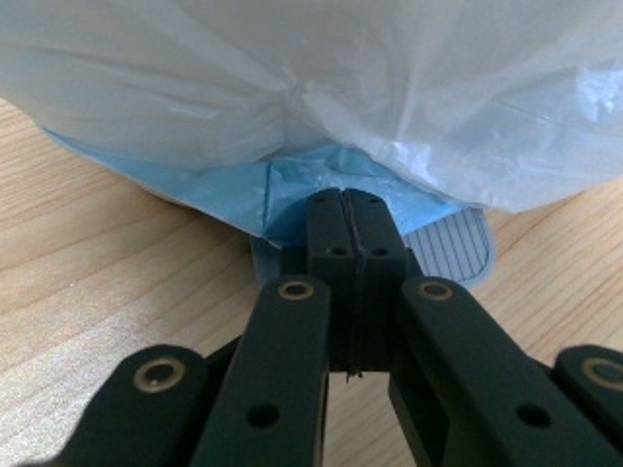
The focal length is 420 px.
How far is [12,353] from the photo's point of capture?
0.110 m

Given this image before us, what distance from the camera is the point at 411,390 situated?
75 millimetres

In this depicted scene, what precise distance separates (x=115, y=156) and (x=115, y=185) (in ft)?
0.180

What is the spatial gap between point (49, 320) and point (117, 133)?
65 millimetres

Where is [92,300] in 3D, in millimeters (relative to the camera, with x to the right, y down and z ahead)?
(-62, 19, 119)

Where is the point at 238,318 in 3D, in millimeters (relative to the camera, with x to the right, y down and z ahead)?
(-21, 24, 121)

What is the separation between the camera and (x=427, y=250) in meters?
0.108

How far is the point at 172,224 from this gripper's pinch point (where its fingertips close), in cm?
5.8

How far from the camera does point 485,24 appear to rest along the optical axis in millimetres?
64

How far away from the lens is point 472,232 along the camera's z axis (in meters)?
0.114

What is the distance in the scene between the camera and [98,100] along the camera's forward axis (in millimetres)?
72

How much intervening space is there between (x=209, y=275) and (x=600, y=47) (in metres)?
0.106

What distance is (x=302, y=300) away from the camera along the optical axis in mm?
71

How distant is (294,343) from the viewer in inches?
2.42

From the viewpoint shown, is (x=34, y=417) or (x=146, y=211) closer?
(x=34, y=417)

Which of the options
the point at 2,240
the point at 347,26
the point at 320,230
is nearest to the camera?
the point at 347,26

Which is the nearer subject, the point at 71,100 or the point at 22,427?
the point at 71,100

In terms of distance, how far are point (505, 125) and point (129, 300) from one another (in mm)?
106

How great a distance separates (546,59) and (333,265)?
0.051m

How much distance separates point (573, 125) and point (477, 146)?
0.018 m

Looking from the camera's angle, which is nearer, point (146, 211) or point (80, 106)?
point (80, 106)

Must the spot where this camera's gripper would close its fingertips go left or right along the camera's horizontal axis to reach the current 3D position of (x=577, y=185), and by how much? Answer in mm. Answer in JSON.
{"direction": "right", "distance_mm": 50}

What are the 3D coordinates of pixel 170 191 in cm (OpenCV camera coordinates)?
(-2.8, -0.8, 8.4)

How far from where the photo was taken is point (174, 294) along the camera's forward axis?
122 mm

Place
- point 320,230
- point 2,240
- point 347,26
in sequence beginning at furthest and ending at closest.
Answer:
1. point 2,240
2. point 320,230
3. point 347,26

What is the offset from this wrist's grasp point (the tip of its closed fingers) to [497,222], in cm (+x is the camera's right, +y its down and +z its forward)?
(5.3, -0.6, 3.1)

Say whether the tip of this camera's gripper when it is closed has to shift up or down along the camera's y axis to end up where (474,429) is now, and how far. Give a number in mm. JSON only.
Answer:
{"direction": "down", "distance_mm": 22}
